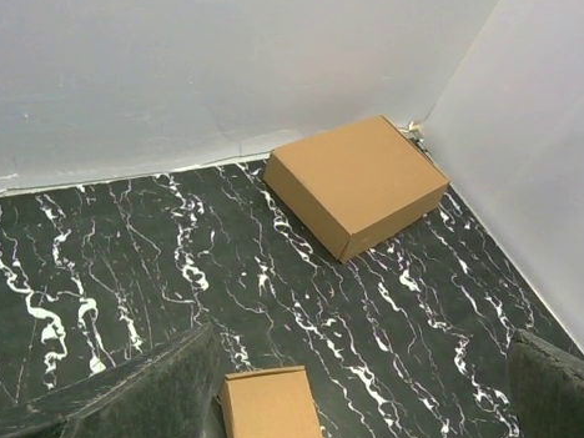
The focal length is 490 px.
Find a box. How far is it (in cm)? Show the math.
Position in the image: (356, 180)
Endpoints: (315, 136), (400, 228)
Apparent size = √((400 − 315)² + (228 − 136)²) = 125 px
Physical size ≈ 20.2 cm
Depth = focal length × physical size / apparent size = 490 × 20.2 / 125 = 79.2 cm
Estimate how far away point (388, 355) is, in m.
0.676
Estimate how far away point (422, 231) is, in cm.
84.9
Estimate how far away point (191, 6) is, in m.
0.566
